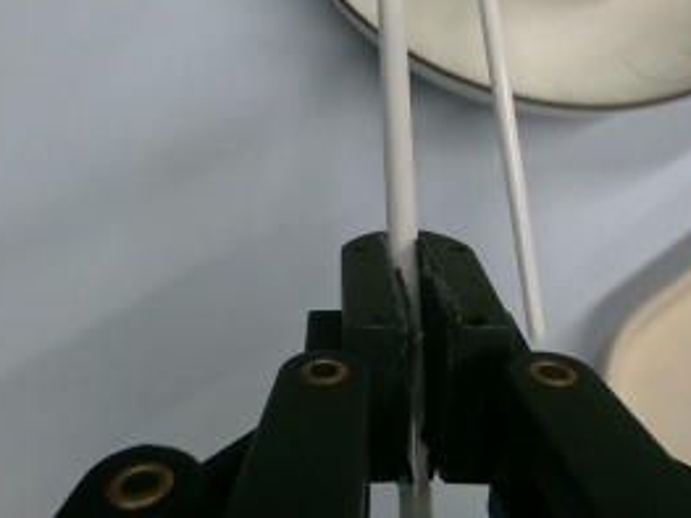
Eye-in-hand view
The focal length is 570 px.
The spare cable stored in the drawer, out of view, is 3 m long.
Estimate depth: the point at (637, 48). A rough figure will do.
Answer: 8 inches.
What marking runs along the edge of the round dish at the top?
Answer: A thin dark line runs along its rim.
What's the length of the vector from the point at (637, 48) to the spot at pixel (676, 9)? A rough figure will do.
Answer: Around 1 inch.
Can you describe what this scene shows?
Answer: A black two-jawed gripper is working over a pale bluish surface, with a thin white stick between its jaws and another similar stick to the right. Part of a cream-colored round dish with a dark rim is at the top, and part of a beige object is at the right edge.
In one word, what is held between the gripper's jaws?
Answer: Stick
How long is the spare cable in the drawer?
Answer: 3 m
